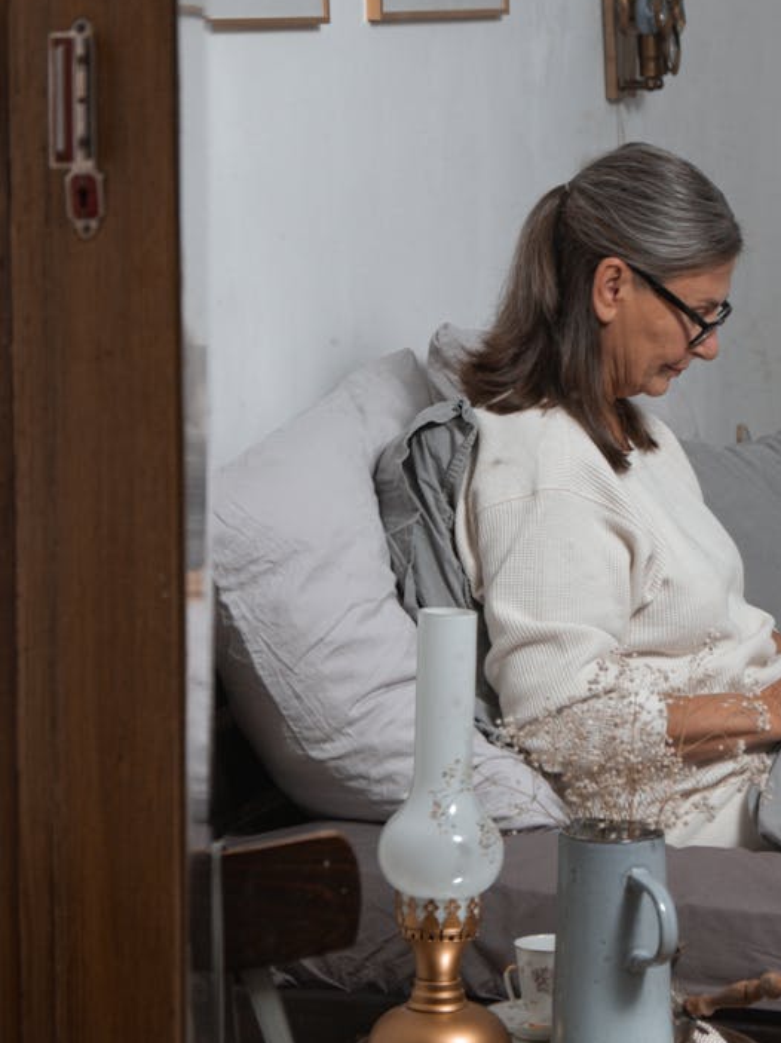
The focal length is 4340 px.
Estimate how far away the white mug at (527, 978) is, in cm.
430.5
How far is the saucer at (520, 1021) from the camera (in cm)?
430.5
